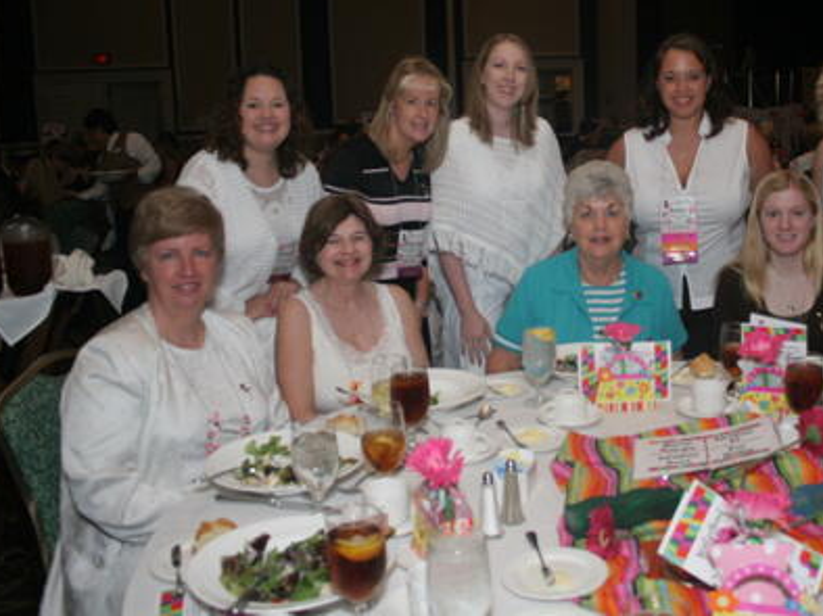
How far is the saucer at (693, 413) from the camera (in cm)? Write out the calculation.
Endpoints: (676, 406), (739, 412)
Physical size ≈ 14.8 cm
Apparent size = √((739 - 676)² + (412 - 406)²) = 63 px
Focal length ≈ 940 px
Depth = focal length · physical size / apparent size = 940 · 14.8 / 63 = 220.8 cm
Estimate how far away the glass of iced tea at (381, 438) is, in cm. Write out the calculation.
Endpoints: (375, 411), (387, 474)
Physical size ≈ 12.0 cm
Apparent size = √((387 - 375)² + (474 - 411)²) = 64 px
Depth = focal length · physical size / apparent size = 940 · 12.0 / 64 = 176.2 cm
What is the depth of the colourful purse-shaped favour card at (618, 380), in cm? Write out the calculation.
Endpoints: (577, 374), (671, 374)
Physical size ≈ 22.4 cm
Apparent size = 671 - 577 = 94 px
Depth = focal length · physical size / apparent size = 940 · 22.4 / 94 = 224.0 cm
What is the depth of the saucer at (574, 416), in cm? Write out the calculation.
Endpoints: (538, 418), (600, 415)
Physical size ≈ 14.1 cm
Apparent size = √((600 - 538)² + (418 - 415)²) = 62 px
Depth = focal length · physical size / apparent size = 940 · 14.1 / 62 = 213.8 cm
